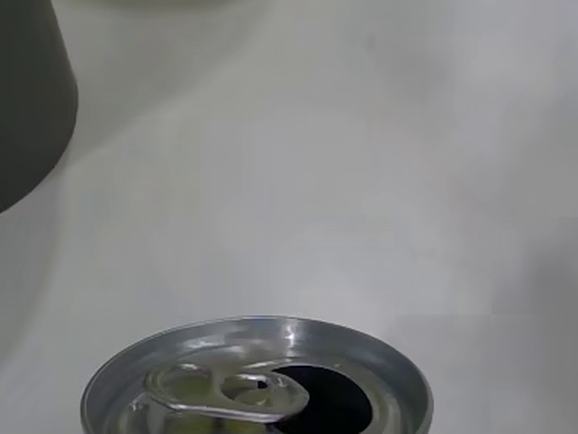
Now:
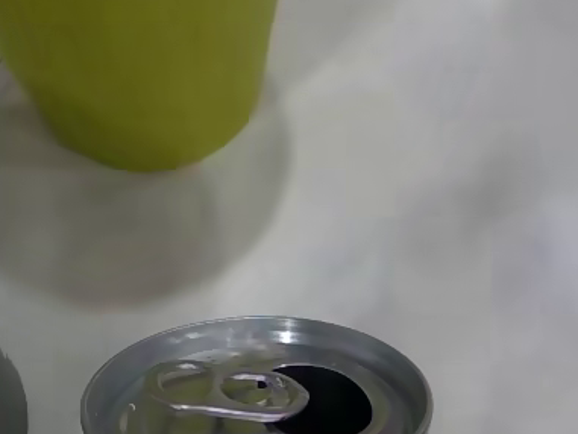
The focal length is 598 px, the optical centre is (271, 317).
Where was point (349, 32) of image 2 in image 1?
out of view
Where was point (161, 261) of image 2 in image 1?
out of view
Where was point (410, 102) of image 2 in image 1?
out of view
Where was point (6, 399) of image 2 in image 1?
[59, 39]
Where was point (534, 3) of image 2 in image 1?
out of view
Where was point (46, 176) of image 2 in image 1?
out of view
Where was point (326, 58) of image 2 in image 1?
out of view
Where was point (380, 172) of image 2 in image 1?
out of view
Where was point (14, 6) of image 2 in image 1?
out of view
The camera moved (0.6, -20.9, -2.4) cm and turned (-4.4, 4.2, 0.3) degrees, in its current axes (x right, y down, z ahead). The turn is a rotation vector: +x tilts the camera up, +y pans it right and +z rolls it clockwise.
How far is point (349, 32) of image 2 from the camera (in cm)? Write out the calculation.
Match in image 1: out of view, so can't triangulate
Estimated depth ≈ 43.0 cm
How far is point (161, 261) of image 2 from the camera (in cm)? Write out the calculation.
Match in image 1: out of view, so can't triangulate
Estimated depth ≈ 37.6 cm
